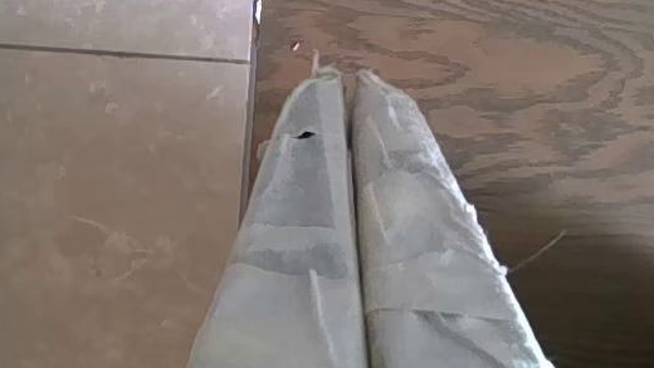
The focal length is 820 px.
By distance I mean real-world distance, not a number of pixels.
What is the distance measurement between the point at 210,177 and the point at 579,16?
289 millimetres

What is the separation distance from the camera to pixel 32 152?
57.0 centimetres

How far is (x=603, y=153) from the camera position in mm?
595

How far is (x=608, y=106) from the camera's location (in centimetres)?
59.1

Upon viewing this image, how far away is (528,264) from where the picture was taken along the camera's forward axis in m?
0.604

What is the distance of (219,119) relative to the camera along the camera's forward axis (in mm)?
577

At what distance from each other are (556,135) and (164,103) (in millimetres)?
285

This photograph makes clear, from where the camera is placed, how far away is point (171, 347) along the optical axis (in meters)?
0.589

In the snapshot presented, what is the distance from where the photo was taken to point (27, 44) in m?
0.562

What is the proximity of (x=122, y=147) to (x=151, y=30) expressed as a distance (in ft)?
0.286

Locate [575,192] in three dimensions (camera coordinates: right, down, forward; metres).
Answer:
(0.181, 0.005, 0.598)

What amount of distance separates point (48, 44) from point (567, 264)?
0.411m

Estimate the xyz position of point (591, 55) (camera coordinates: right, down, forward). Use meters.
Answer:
(0.190, -0.094, 0.586)

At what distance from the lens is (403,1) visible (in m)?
0.576

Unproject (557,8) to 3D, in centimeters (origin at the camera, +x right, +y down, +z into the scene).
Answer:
(16.6, -12.8, 58.0)

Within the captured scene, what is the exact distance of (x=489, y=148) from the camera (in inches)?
23.30
